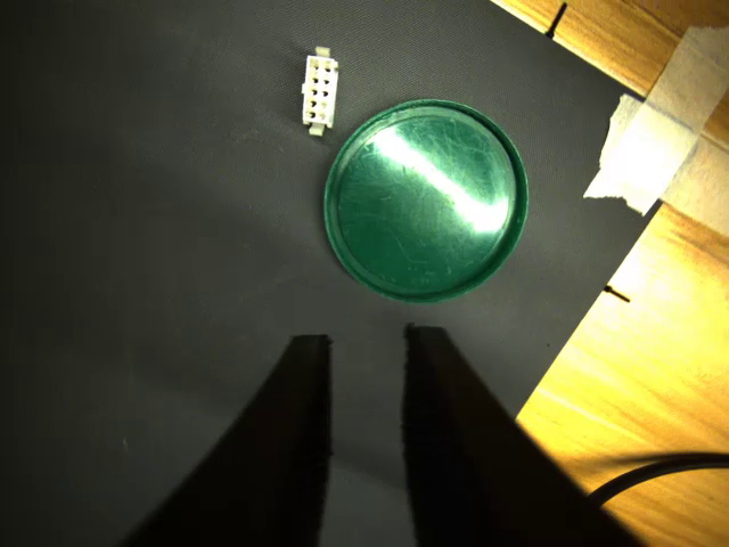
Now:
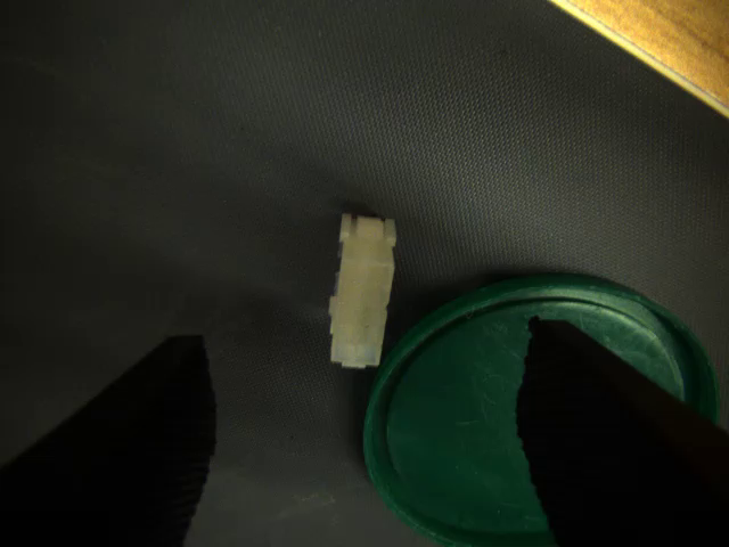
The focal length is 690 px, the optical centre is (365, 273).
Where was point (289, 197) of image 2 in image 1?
[253, 43]
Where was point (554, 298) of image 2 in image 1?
[421, 103]
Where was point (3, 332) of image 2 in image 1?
[68, 144]
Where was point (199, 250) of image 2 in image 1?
[197, 80]
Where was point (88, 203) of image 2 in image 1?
[127, 50]
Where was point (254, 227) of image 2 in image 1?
[231, 64]
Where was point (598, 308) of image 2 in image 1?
[449, 109]
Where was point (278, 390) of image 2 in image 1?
[249, 183]
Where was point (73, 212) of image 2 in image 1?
[118, 57]
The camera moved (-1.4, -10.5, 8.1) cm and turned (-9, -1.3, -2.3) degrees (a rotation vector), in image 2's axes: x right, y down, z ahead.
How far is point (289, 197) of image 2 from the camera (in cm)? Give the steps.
In image 1: (253, 43)
Lens distortion: small
With the camera's turn undone = (253, 43) rotated by (9, 1.3, 2.3) degrees = (274, -89)
Parallax in y = -89 - 197 = -286 px
Pixels from centre = -89 - 273 = -362 px
Depth = (focal length * move down - pixels from centre * move ahead) / parallax = (690 * (-10.5) - (-362) * 8.1) / (-286) = (-7245 - (-2932.2)) / (-286) = -4312.8 / (-286) = 15.1 cm
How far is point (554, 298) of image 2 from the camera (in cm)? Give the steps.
In image 1: (421, 103)
Lens distortion: small
With the camera's turn undone = (421, 103) rotated by (9, 1.3, 2.3) degrees = (450, -15)
Parallax in y = -15 - 298 = -313 px
Pixels from centre = -15 - 273 = -288 px
Depth = (focal length * move down - pixels from centre * move ahead) / parallax = (690 * (-10.5) - (-288) * 8.1) / (-313) = (-7245 - (-2332.8)) / (-313) = -4912.2 / (-313) = 15.7 cm
